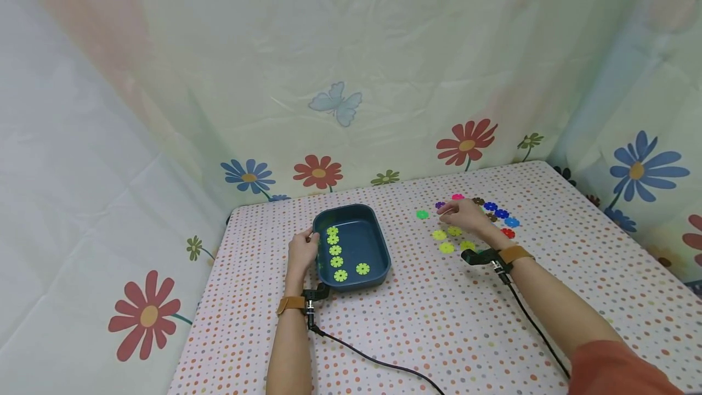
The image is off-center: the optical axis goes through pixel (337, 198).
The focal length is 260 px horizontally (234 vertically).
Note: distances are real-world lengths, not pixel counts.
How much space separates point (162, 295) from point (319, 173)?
510 millimetres

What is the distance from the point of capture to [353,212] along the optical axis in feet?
2.52

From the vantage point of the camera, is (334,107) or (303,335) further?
(334,107)

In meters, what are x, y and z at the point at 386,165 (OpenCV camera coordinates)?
(0.148, -0.111, 0.784)

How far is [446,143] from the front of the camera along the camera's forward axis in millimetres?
720

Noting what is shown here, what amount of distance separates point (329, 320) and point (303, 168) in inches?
17.84

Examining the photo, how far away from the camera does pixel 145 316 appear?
1.668 ft

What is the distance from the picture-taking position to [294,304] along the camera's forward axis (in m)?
0.50

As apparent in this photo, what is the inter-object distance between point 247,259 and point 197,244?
0.457 feet

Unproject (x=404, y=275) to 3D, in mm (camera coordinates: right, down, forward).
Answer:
(155, 197, 602)

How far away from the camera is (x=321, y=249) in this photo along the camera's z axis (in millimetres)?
683

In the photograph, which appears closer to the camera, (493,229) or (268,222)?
(493,229)

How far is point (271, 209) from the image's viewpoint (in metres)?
0.87

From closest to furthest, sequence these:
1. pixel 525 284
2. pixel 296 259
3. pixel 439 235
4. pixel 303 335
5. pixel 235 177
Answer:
1. pixel 525 284
2. pixel 303 335
3. pixel 296 259
4. pixel 439 235
5. pixel 235 177

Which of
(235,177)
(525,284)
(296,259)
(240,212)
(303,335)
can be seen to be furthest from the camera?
(240,212)

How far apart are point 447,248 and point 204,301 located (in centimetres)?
62.1

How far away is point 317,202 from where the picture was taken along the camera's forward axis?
0.85 metres

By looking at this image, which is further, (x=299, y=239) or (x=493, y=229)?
(x=299, y=239)

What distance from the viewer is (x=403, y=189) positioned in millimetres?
813

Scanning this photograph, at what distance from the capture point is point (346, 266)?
2.128 ft

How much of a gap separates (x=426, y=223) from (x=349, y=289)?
28.1 centimetres

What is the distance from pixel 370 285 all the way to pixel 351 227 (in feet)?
0.62

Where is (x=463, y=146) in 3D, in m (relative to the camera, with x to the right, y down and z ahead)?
(0.353, -0.162, 0.730)
